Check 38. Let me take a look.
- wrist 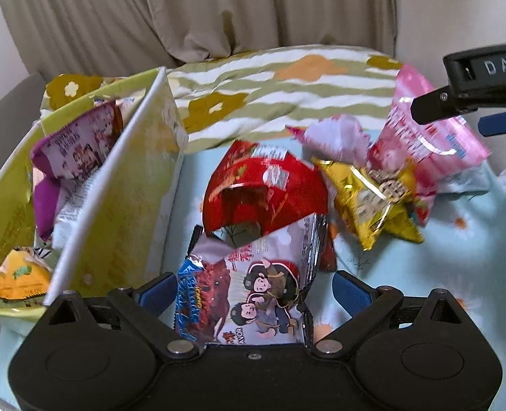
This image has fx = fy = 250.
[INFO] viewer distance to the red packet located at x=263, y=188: 188 mm
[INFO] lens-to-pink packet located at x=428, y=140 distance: 172 mm
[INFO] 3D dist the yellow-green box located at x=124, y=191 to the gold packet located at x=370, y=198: 183 mm
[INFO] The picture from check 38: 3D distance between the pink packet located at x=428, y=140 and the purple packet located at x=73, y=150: 311 mm
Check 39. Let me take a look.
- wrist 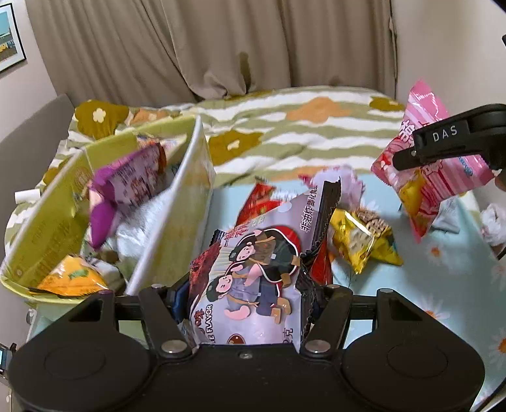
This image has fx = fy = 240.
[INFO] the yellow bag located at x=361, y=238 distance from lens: 230 mm
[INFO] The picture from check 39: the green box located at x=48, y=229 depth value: 275 mm
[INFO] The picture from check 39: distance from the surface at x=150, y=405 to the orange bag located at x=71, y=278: 244 mm
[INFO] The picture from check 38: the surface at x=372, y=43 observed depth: 1099 mm
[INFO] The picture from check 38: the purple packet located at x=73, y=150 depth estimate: 180 mm
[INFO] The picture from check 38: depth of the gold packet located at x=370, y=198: 175 mm
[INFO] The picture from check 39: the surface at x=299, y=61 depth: 1222 mm
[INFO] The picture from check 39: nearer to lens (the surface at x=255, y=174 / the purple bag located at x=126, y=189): The purple bag located at x=126, y=189
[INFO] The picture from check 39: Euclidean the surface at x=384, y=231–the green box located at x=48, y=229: 460 mm
